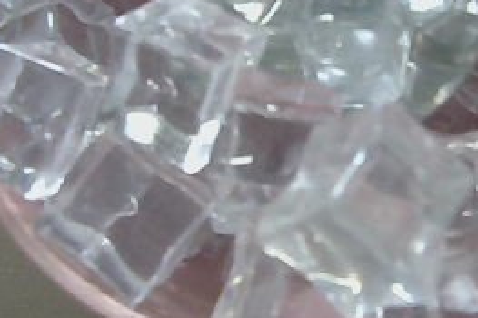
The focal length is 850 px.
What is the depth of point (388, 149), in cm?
13.4
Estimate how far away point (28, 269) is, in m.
0.264
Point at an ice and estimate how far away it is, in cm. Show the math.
Position in the image: (126, 217)
Edges: (73, 169), (182, 257)
Size in pixels = sqrt((182 - 73)^2 + (257 - 169)^2) = 140 px
True size: about 2.8 cm
Depth = focal length * true size / size in pixels = 850 * 2.8 / 140 = 17.0 cm
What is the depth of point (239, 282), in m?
0.142
